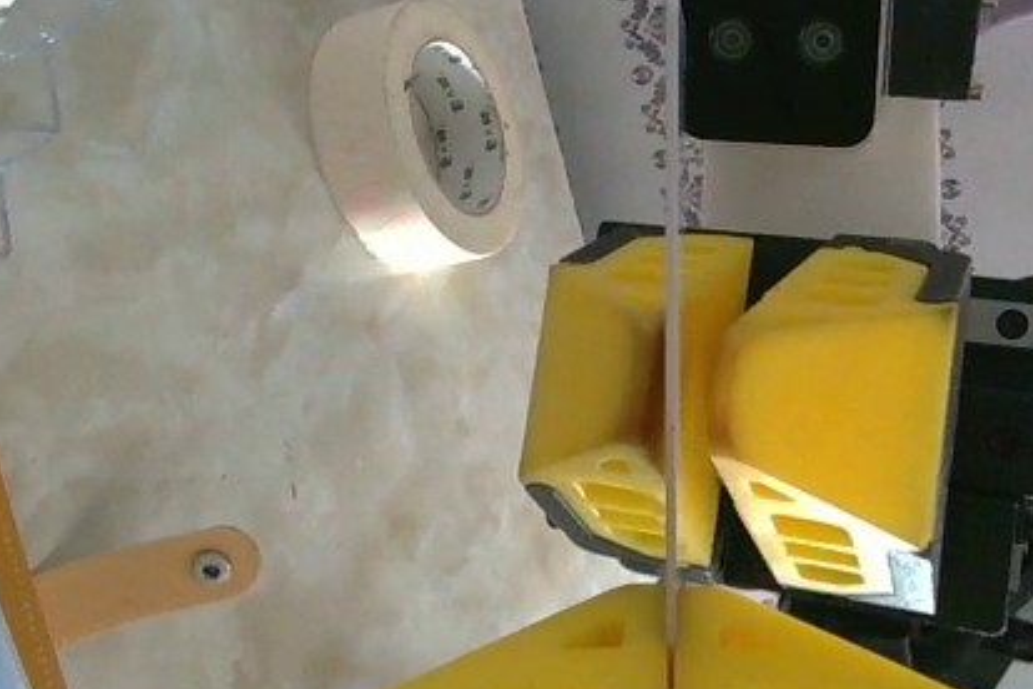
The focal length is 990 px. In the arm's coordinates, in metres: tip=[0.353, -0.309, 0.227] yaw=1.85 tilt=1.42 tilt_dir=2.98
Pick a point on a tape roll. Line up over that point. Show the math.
Tape roll: at (380, 151)
Spot straight below the gripper: left of the image
Error right in the image ≈ 0.133 m
Error up in the image ≈ 0.245 m
Image right, in the arm's axes = (cos(yaw), sin(yaw)) = (cos(1.85), sin(1.85)) = (-0.276, 0.961)
Image up, in the arm's axes = (-sin(yaw), cos(yaw)) = (-0.961, -0.276)
Move = error right · image right + error up · image up = 0.133 · (-0.276, 0.961) + 0.245 · (-0.961, -0.276) = (-0.272, 0.060) m
Target = tip + move = (0.353, -0.309) + (-0.272, 0.060) = (0.081, -0.249) m
Distance to move = √((-0.272)² + 0.060²) = 0.279 m
Lined up before moving (within 0.02 m)? 0.279 ≥ 0.02, so no
